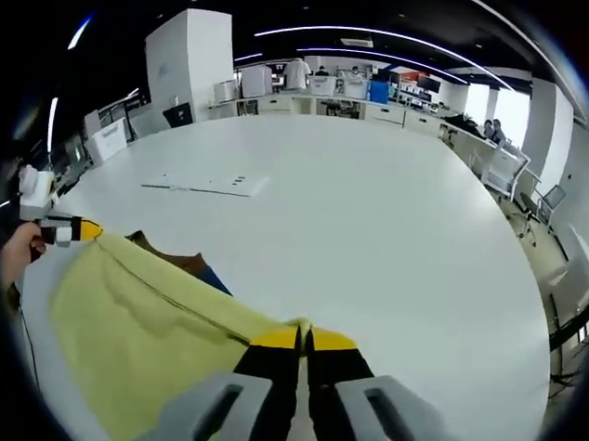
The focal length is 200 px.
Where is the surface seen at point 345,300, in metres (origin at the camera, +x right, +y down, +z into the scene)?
(0.038, 0.061, 0.136)

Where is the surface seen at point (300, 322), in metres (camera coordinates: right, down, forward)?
(0.004, 0.065, 0.113)

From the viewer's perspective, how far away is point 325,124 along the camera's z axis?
0.567m

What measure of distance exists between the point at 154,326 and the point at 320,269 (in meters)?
0.147

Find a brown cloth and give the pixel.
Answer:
(173, 259)

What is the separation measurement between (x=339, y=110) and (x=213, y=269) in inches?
176.59

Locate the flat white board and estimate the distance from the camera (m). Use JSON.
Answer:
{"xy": [205, 186], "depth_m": 0.283}

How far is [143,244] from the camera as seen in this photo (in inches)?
7.24

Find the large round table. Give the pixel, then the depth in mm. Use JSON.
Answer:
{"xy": [396, 239], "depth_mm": 184}

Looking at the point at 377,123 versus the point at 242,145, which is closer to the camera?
the point at 242,145

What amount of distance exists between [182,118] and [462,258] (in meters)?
2.720

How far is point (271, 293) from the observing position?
0.144 metres

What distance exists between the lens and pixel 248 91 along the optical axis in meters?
1.829

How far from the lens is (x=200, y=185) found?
0.287 m

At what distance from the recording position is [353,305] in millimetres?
132

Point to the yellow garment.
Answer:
(136, 331)

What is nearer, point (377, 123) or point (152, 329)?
point (152, 329)

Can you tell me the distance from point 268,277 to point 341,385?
115 mm

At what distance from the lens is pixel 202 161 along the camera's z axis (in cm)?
37.5

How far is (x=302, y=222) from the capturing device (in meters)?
0.208

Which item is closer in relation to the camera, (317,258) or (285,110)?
(317,258)
